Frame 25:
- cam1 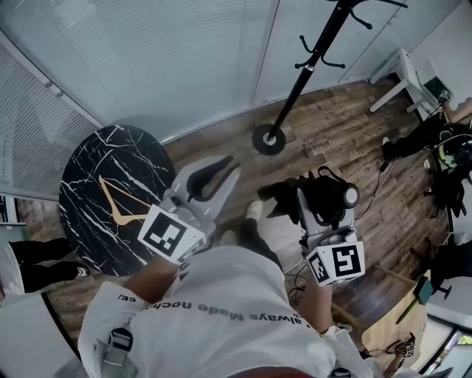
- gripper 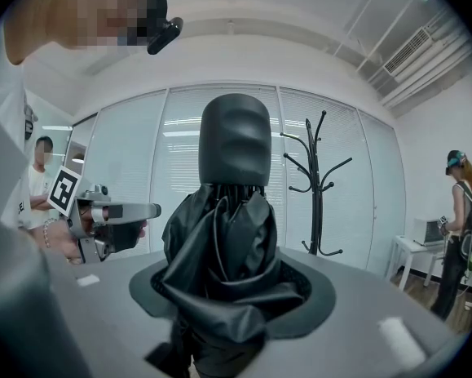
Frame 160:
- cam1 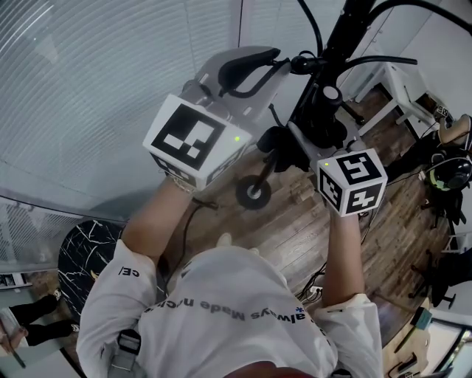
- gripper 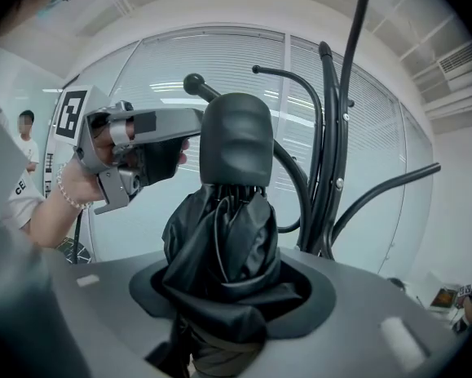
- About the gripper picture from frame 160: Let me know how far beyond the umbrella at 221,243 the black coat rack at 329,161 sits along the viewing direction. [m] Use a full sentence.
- Relative to the umbrella at 221,243, the black coat rack at 329,161 is further back by 0.092 meters.
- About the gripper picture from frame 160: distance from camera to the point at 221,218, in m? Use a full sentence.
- The picture puts the point at 221,218 at a depth of 0.074 meters.
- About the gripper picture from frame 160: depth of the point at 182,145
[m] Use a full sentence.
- The distance from the camera to the point at 182,145 is 0.172 meters.
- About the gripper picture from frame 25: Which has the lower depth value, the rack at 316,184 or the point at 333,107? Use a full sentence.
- From the camera's viewpoint, the closer of the rack at 316,184 and the point at 333,107 is the rack at 316,184.
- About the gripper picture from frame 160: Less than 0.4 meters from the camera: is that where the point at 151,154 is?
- yes
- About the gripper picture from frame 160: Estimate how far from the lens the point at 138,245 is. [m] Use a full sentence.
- The picture puts the point at 138,245 at a depth of 0.689 meters.
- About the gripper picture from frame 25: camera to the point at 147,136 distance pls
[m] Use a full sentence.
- Relative to the camera, the point at 147,136 sits at a depth of 1.148 meters.
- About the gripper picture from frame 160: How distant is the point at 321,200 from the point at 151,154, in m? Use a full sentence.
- distance from the point at 151,154 to the point at 321,200 is roughly 0.266 meters
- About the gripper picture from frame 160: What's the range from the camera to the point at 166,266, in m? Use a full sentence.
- The distance from the camera to the point at 166,266 is 0.064 meters.
